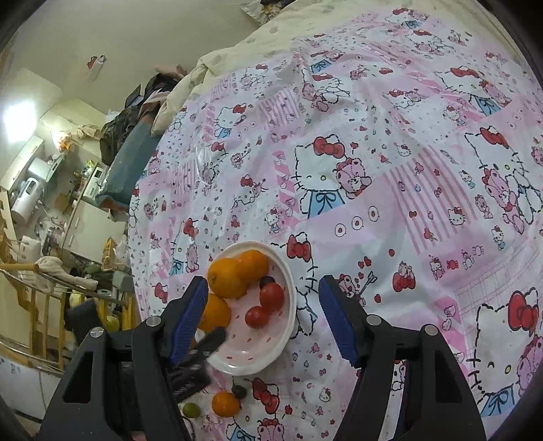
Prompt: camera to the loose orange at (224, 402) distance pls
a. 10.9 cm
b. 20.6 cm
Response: b. 20.6 cm

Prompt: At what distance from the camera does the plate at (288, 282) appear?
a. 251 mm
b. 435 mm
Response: a. 251 mm

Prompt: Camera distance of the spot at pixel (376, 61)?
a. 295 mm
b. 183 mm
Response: a. 295 mm

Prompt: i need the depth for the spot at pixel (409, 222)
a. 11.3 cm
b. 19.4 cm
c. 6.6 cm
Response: b. 19.4 cm

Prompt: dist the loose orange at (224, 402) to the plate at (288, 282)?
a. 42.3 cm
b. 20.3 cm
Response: b. 20.3 cm

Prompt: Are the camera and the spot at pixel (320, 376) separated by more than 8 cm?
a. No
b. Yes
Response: b. Yes

